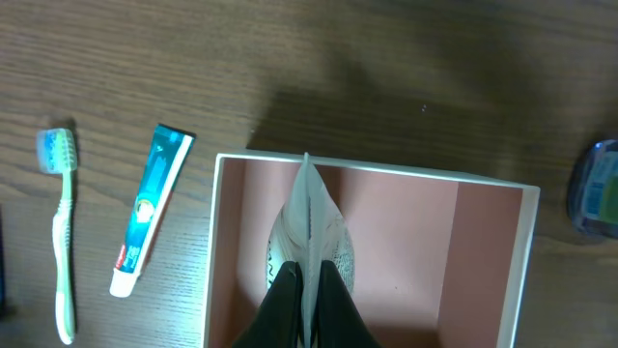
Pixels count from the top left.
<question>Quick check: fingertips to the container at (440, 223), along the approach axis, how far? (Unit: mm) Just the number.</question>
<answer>163</answer>
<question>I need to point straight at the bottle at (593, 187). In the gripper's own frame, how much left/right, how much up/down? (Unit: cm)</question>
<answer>right: 23.7, down: 4.6</answer>
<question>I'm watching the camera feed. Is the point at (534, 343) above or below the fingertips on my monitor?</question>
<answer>below</answer>
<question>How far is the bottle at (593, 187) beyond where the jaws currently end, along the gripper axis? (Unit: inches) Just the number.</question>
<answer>6.2</answer>
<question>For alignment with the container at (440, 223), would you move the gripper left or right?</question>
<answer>right</answer>
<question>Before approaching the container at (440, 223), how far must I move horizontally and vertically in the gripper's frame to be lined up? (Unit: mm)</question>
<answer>right: 119, down: 85</answer>
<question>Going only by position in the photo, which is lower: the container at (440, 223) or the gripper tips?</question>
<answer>the gripper tips</answer>
